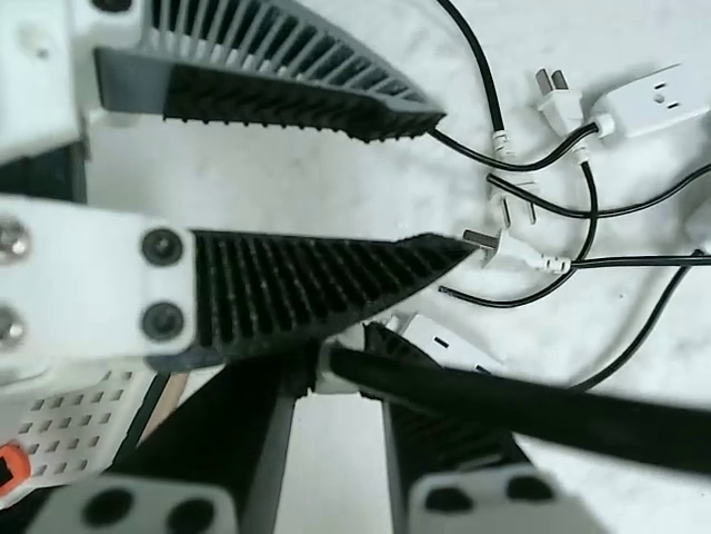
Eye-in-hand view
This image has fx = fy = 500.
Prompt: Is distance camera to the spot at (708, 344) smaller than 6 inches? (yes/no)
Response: No.

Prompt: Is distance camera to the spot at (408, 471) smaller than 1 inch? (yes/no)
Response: No.

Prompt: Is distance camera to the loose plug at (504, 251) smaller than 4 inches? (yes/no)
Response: No.

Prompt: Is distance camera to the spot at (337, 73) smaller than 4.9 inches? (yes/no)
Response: Yes.

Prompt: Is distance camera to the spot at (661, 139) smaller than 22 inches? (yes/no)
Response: Yes.

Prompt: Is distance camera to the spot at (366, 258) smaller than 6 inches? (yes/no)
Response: Yes.

